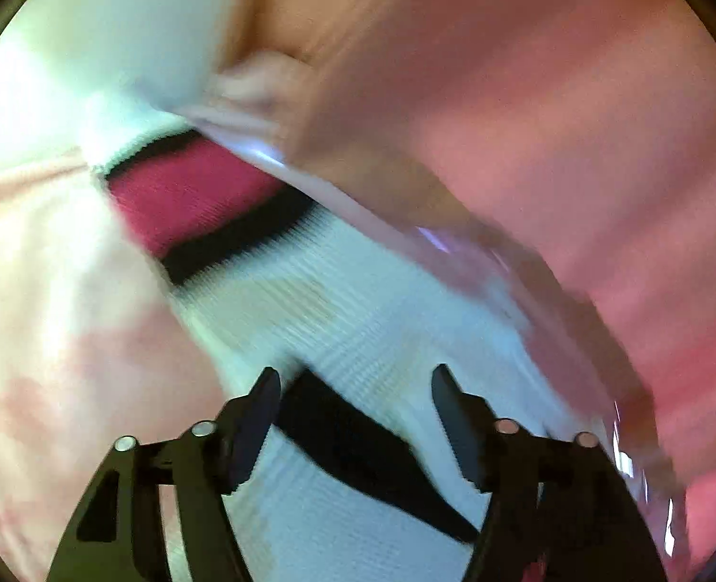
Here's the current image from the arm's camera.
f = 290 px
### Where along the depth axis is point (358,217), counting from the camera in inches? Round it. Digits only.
11

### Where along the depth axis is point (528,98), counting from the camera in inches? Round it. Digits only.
7

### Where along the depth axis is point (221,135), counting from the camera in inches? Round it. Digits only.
11

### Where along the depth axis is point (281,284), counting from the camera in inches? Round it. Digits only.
8

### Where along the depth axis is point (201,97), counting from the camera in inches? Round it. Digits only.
11

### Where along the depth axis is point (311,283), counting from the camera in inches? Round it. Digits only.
8

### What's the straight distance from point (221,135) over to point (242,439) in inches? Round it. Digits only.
13

